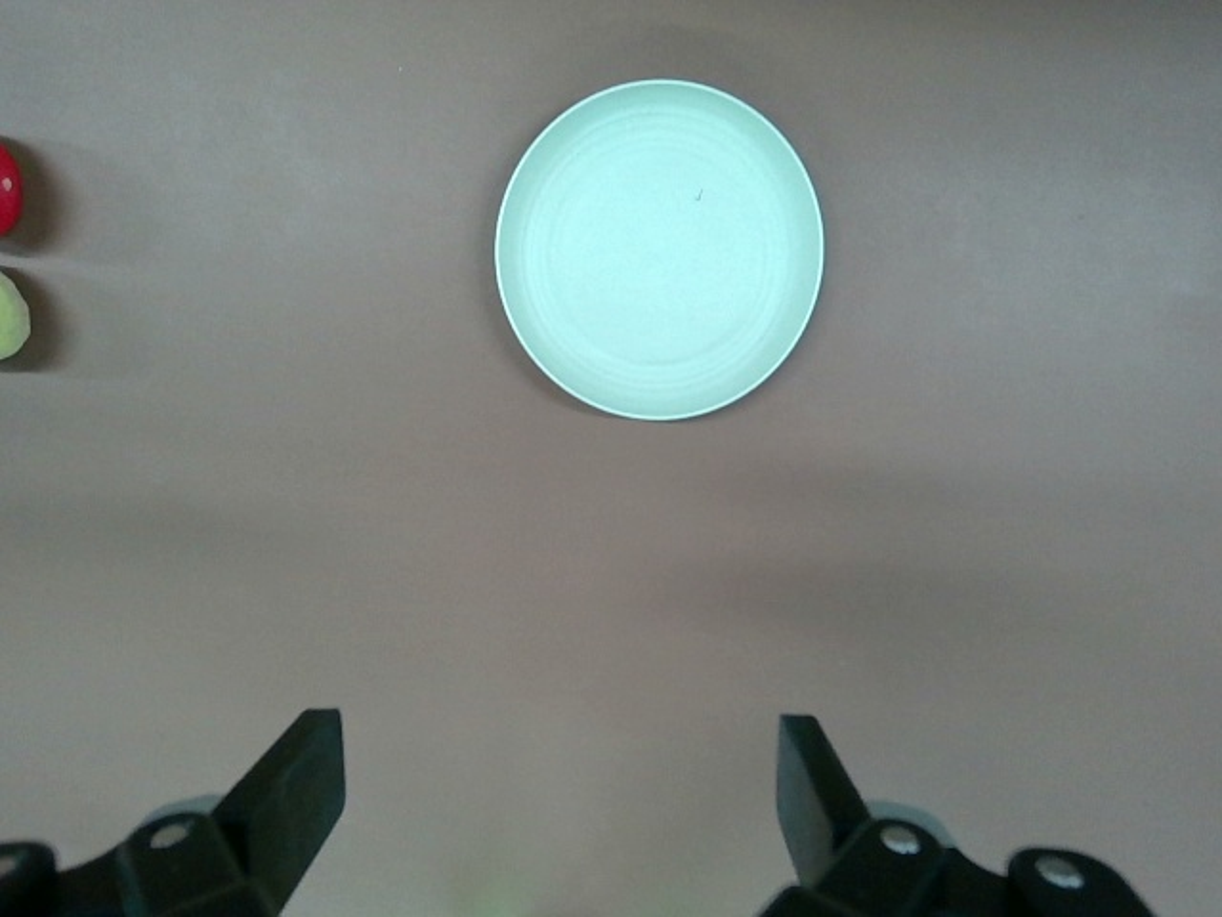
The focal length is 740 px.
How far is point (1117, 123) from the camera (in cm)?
51.7
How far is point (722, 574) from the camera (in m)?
0.585
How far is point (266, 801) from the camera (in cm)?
11.7
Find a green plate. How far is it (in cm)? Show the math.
Location: (659, 247)
Edges: (659, 81), (659, 421)
Size in pixels = 421 - 81 = 340 px
Actual size ≈ 22.9 cm
Depth = focal length × actual size / size in pixels = 740 × 22.9 / 340 = 49.8 cm
